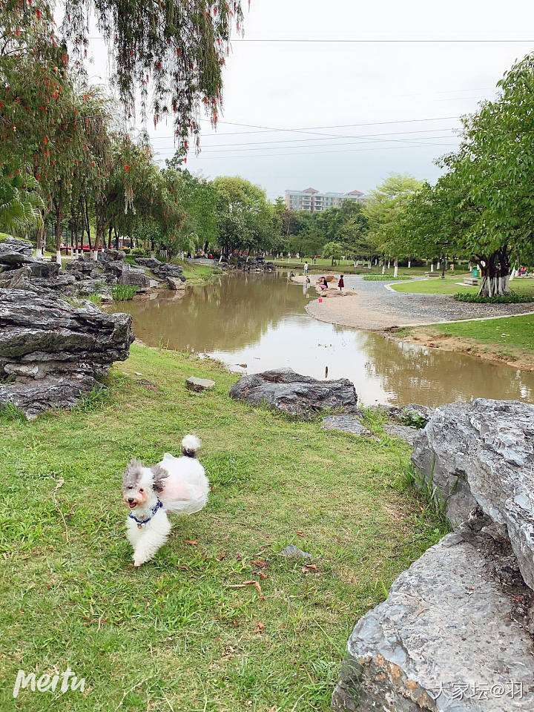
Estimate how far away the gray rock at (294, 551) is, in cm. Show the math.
Endpoints: (280, 552), (311, 554)
True size ≈ 21.8 cm
Size in the image = √((311 − 280)² + (554 − 552)²) = 31 px
Focal length ≈ 500 px
Depth = focal length × true size / size in the image = 500 × 21.8 / 31 = 351.6 cm
